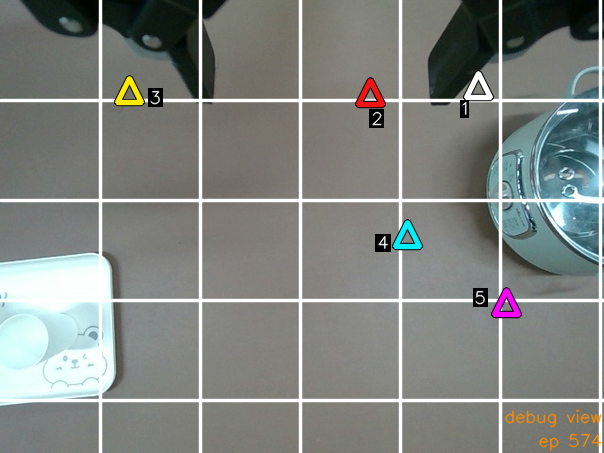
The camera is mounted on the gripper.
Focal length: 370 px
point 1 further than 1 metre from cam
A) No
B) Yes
A) No
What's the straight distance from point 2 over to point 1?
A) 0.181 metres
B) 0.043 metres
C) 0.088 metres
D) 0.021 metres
A) 0.181 metres
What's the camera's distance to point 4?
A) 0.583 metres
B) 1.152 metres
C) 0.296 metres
A) 0.583 metres
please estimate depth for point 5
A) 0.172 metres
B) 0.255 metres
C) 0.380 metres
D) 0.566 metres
D) 0.566 metres
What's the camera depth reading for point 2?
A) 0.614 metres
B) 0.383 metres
A) 0.614 metres
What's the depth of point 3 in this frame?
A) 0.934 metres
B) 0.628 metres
B) 0.628 metres
